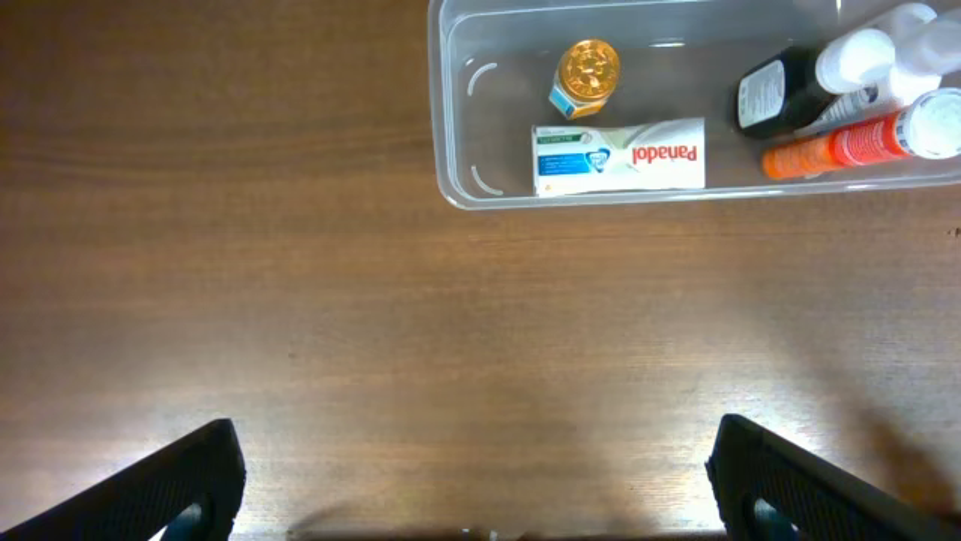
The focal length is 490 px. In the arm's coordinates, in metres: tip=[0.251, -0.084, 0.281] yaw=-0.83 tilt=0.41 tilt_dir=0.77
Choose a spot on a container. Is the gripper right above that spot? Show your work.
Container: pixel (688, 44)
Going straight down, the gripper lands at: (486, 297)
Offset right in the image ≈ 0.153 m
Offset up in the image ≈ 0.197 m
Image right, in the arm's axes = (cos(yaw), sin(yaw)) = (cos(-0.83), sin(-0.83)) = (0.675, -0.738)
Image up, in the arm's axes = (-sin(yaw), cos(yaw)) = (0.738, 0.675)
Move = offset right · image right + offset up · image up = 0.153 · (0.675, -0.738) + 0.197 · (0.738, 0.675) = (0.249, 0.020) m
New position = tip + move = (0.251, -0.084) + (0.249, 0.020) = (0.500, -0.064) m
Length of the move = √(0.249² + 0.020²) = 0.250 m
Lined up (within 0.02 m)? 0.250 ≥ 0.02, so no
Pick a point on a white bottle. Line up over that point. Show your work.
White bottle: pixel (925, 36)
Going straight down, the gripper lands at: (486, 297)
Offset right in the image ≈ 0.234 m
Offset up in the image ≈ 0.153 m
Image right, in the arm's axes = (cos(yaw), sin(yaw)) = (cos(-0.83), sin(-0.83)) = (0.675, -0.738)
Image up, in the arm's axes = (-sin(yaw), cos(yaw)) = (0.738, 0.675)
Move = offset right · image right + offset up · image up = 0.234 · (0.675, -0.738) + 0.153 · (0.738, 0.675) = (0.271, -0.069) m
New position = tip + move = (0.251, -0.084) + (0.271, -0.069) = (0.522, -0.153) m
Length of the move = √(0.271² + (-0.069)²) = 0.280 m
Lined up before the move (within 0.02 m)? 0.280 ≥ 0.02, so no
